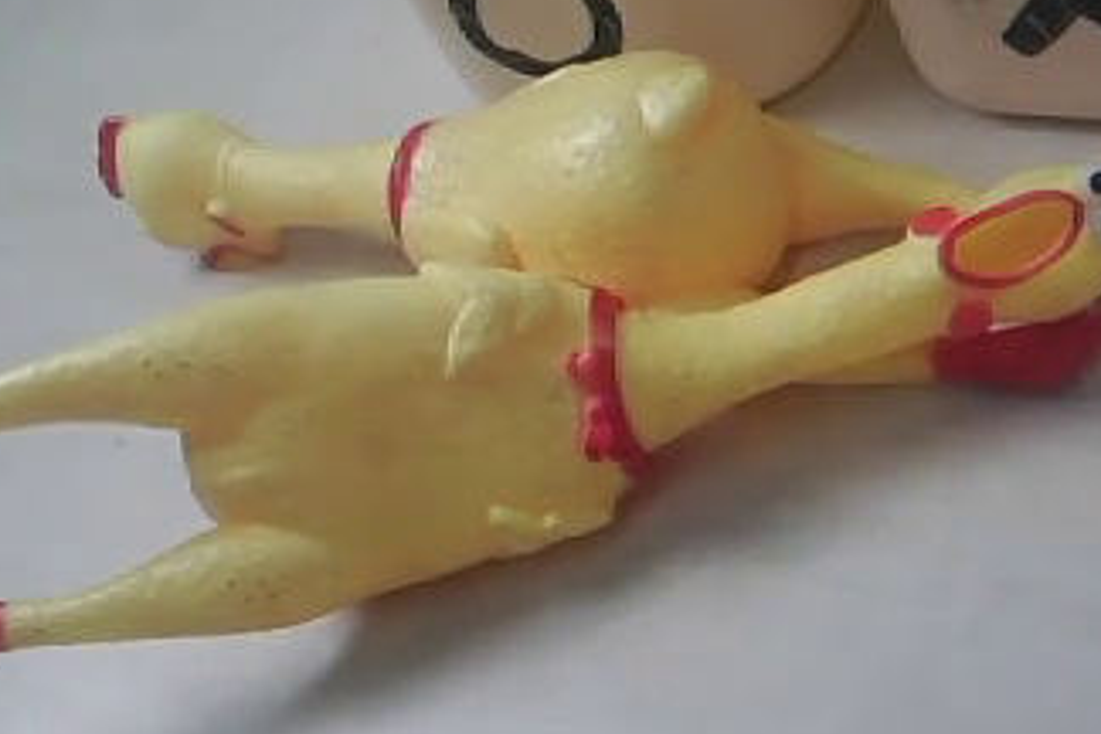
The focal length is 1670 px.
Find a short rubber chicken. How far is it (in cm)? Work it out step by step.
Pixel: (389, 429)
Endpoints: (513, 269), (572, 535)
Size in pixels = sqrt((572 - 513)^2 + (535 - 269)^2) = 272 px
Physical size: about 7.2 cm
Depth = focal length * physical size / size in pixels = 1670 * 7.2 / 272 = 44.2 cm
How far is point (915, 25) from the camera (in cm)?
50.1
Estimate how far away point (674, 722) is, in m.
0.426
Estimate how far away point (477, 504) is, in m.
0.448
